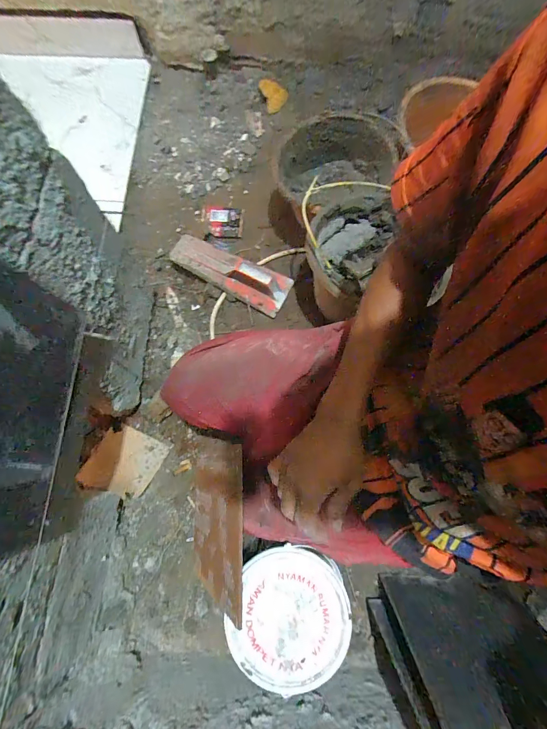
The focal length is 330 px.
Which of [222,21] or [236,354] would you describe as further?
[222,21]

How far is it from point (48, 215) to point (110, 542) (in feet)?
1.848

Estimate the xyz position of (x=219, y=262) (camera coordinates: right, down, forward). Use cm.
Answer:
(-12.8, -24.3, 78.7)

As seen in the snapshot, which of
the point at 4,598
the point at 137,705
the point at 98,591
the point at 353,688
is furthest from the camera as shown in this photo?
the point at 98,591

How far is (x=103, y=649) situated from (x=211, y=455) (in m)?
0.366

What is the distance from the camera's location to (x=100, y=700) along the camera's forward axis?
1.602ft

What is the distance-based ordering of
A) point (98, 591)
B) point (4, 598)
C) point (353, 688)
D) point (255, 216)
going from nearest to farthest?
point (4, 598), point (353, 688), point (98, 591), point (255, 216)

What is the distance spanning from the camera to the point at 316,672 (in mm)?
455

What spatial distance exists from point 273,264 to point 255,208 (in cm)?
18.1

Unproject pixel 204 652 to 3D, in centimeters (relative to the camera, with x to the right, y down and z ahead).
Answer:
(-12.7, 52.9, 60.4)

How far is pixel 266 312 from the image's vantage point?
786mm

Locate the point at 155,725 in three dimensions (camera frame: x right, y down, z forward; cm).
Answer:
(-16.2, 49.7, 45.3)

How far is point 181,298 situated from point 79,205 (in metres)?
0.340

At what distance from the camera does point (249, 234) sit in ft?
2.805

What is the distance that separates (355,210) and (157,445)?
0.649 m

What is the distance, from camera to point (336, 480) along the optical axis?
1.479ft

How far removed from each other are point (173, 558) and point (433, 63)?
1102 mm

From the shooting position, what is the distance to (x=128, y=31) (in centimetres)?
81.4

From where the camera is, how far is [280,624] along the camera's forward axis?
0.469 m

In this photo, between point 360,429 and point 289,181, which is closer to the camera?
point 360,429

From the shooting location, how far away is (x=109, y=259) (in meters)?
0.548

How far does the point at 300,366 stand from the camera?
0.483 metres

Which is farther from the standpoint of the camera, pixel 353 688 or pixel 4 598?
pixel 353 688
